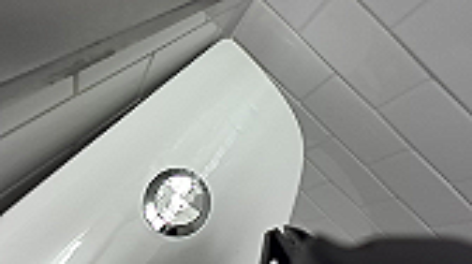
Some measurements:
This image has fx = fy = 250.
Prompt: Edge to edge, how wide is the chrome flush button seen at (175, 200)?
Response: ~5.7 cm

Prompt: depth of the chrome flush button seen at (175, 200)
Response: ~22.1 cm

